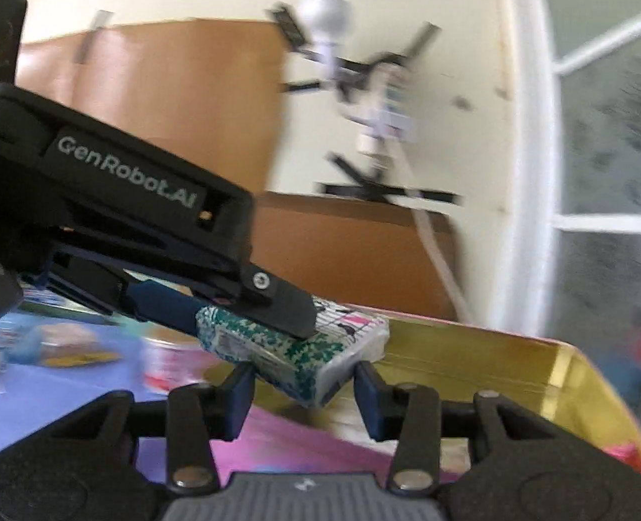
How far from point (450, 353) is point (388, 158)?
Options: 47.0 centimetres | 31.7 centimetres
31.7 centimetres
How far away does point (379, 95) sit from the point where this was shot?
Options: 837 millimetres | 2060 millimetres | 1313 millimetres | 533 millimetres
533 millimetres
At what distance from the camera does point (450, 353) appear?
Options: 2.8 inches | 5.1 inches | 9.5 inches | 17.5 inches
17.5 inches
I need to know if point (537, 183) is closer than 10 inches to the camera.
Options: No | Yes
No
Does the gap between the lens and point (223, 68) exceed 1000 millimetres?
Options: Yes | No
No
